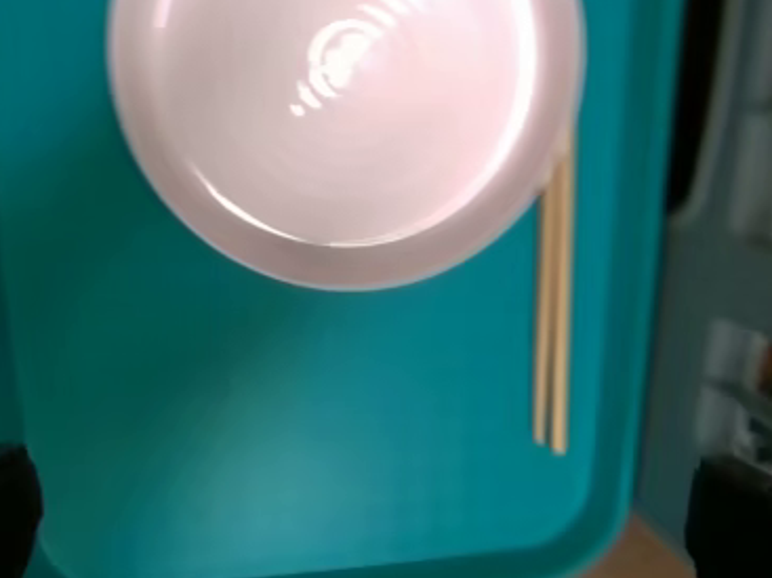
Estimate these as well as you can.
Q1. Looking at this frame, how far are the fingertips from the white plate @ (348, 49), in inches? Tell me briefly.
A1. The distance separating the white plate @ (348, 49) from the fingertips is 8.6 in.

